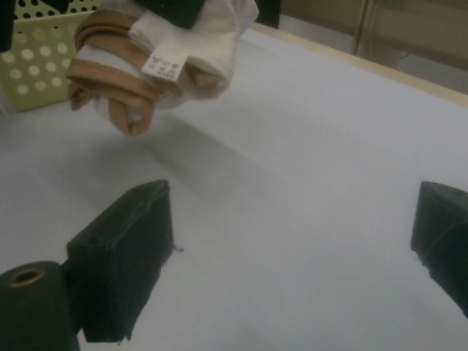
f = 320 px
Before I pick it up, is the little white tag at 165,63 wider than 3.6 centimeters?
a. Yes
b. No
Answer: b. No
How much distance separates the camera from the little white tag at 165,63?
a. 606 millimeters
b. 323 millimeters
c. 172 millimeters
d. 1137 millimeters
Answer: c. 172 millimeters
